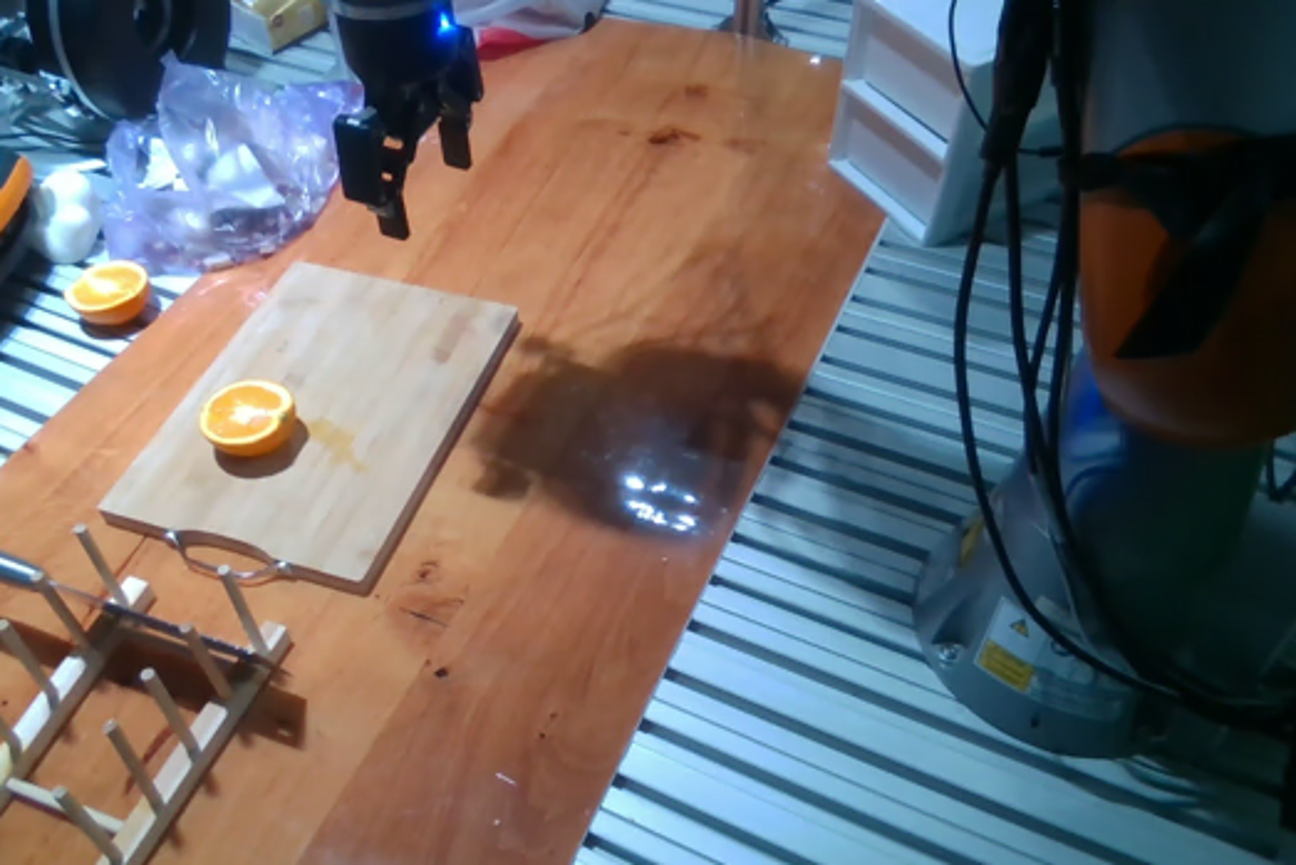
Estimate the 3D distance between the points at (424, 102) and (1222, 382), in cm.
50.6
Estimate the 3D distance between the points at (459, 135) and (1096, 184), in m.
0.476
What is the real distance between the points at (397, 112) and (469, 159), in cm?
11.3
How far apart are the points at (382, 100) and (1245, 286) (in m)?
0.507
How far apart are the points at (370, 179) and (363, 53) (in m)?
0.078
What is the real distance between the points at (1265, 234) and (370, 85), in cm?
51.4
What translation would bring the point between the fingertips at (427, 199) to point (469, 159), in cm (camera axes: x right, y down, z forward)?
3.0, -3.3, 1.5
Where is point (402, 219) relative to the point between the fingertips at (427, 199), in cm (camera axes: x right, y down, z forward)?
-1.2, 2.3, -4.4
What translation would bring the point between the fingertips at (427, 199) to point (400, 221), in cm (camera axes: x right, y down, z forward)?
-1.3, 2.5, -4.4
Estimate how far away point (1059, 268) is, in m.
0.542
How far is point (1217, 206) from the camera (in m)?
0.468
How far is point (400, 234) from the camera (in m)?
0.806
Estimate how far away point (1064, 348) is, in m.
0.551
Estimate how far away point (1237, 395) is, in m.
0.491
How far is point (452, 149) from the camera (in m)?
0.856
